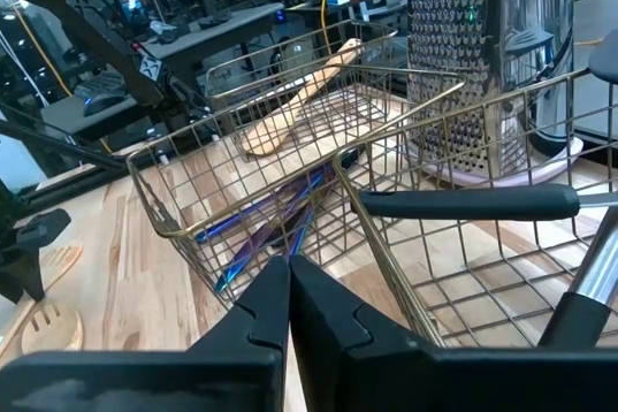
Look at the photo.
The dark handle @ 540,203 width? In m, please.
0.017 metres.
